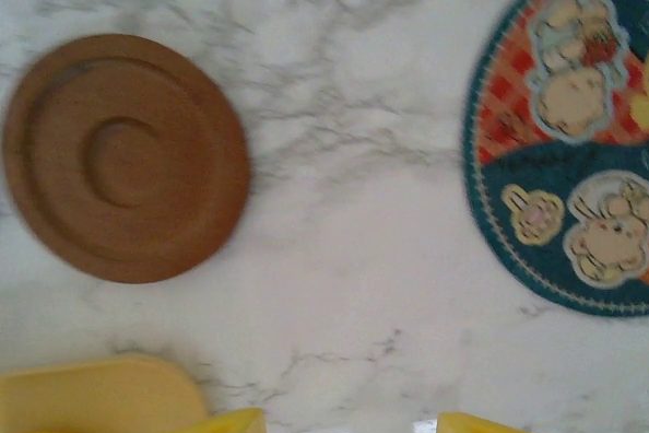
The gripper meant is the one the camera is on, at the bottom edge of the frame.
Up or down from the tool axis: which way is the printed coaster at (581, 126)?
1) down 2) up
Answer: 2
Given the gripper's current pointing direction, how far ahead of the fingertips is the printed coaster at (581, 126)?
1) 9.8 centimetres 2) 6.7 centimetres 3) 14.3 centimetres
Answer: 3
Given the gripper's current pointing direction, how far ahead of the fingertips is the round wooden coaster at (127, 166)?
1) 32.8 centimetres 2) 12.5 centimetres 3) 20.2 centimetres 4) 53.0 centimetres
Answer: 2
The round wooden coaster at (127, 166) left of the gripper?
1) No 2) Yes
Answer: 2
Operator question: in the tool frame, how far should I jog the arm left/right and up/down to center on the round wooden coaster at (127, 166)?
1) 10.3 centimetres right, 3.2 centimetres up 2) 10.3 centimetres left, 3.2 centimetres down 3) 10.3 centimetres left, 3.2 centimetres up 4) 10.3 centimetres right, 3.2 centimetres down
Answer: 3
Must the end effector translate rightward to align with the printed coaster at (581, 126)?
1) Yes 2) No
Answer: 1
